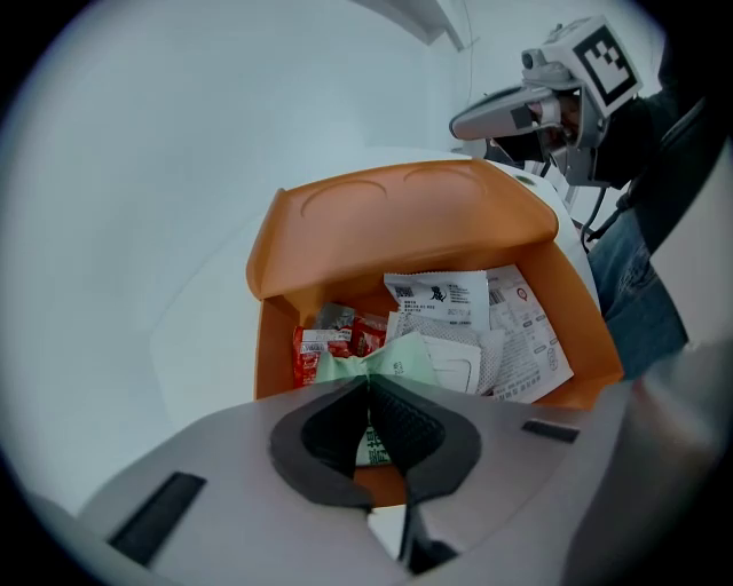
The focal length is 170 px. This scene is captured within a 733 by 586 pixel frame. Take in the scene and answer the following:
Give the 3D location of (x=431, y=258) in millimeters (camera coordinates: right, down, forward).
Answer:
(40, -22, 105)

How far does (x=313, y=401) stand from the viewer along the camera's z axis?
7.4cm

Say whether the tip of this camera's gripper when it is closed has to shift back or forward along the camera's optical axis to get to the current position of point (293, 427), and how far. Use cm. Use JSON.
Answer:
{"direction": "back", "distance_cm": 5.8}

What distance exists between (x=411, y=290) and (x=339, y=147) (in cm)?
55.0

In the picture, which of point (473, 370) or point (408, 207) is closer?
point (473, 370)

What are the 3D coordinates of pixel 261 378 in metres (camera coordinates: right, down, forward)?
(-0.062, 0.051, 0.085)

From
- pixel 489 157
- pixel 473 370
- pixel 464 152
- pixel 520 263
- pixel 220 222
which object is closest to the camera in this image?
pixel 473 370

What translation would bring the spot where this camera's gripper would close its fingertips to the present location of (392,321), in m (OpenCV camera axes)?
(0.009, -0.033, 0.007)

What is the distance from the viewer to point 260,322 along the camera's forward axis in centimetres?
9.8

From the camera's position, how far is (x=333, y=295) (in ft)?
0.485

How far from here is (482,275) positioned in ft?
0.409

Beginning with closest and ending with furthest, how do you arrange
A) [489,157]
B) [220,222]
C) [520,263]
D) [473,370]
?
1. [473,370]
2. [520,263]
3. [220,222]
4. [489,157]

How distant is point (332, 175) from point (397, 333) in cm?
41.3

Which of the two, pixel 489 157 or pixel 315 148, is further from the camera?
pixel 489 157

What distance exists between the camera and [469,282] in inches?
4.89

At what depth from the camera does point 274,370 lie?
0.100 metres

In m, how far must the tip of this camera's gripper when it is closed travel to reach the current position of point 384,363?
0.006

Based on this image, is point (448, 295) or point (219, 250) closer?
point (448, 295)

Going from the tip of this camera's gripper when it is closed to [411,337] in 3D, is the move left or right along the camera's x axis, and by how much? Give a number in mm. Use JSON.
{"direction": "right", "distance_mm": 23}

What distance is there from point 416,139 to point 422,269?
44.08 inches

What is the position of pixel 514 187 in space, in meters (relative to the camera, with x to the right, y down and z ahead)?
(0.143, -0.103, 0.123)

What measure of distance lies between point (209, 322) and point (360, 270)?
0.230 metres

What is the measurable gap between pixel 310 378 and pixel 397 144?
3.145ft

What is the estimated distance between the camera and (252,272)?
10.0 centimetres

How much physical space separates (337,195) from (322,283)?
101mm

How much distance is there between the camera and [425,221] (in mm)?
118

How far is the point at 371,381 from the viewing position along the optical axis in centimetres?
9.9
